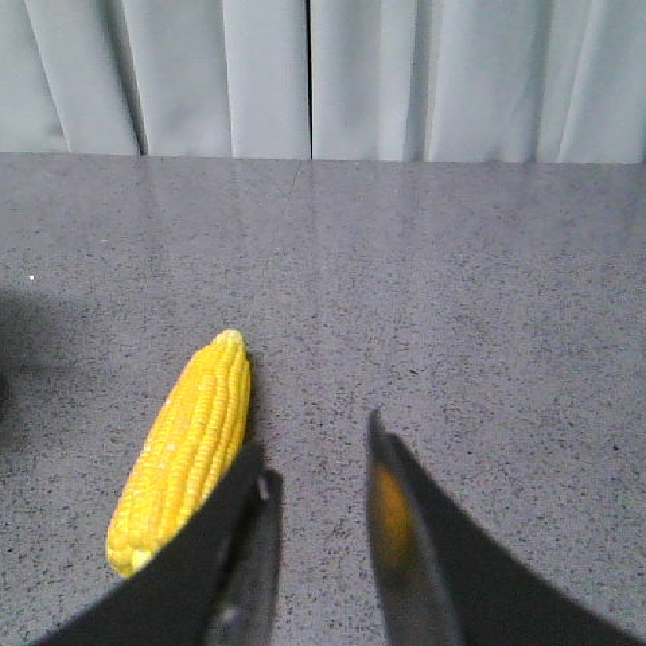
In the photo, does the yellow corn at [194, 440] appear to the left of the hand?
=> yes
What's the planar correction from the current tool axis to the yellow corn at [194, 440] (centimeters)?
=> 6.2 cm left; 11.0 cm down
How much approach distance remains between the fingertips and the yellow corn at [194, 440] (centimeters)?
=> 19.2 cm
